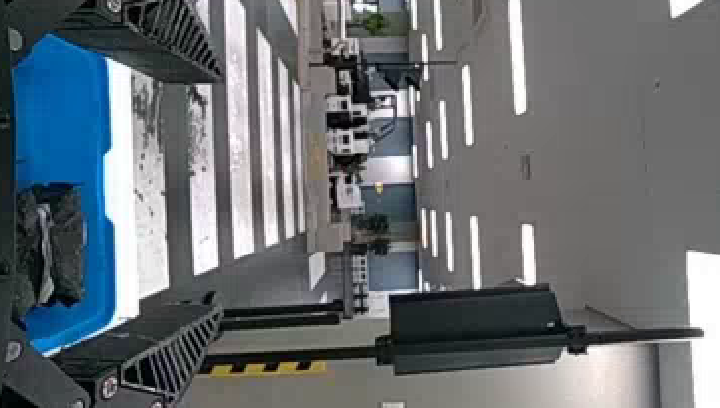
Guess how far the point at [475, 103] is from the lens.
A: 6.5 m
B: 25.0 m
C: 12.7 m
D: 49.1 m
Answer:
A
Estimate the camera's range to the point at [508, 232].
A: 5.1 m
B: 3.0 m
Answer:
A
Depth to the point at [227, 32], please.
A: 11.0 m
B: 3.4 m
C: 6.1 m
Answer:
B
